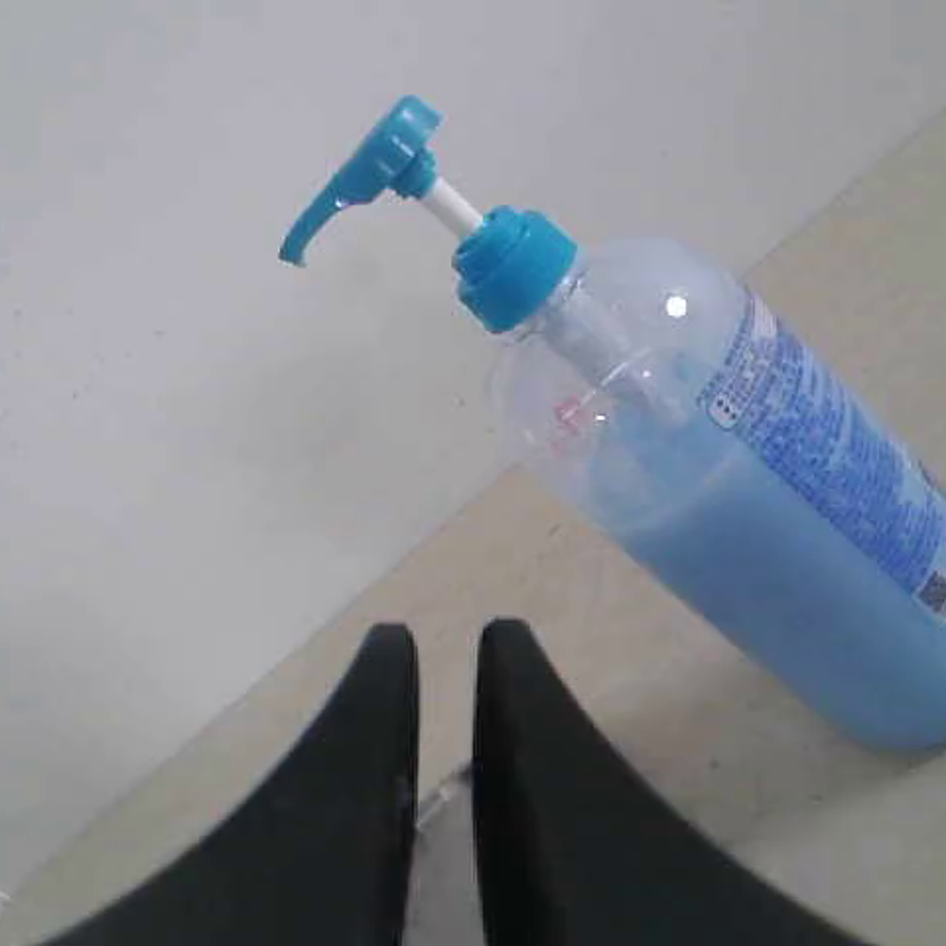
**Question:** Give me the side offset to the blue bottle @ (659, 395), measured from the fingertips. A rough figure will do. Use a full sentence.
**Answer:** Measured sideways from the fingers, the position of the blue bottle @ (659, 395) is 6 centimeters to the right.

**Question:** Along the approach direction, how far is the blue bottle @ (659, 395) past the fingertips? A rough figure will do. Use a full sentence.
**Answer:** For the fingertips to be even with the blue bottle @ (659, 395), the arm must advance 15 centimeters.

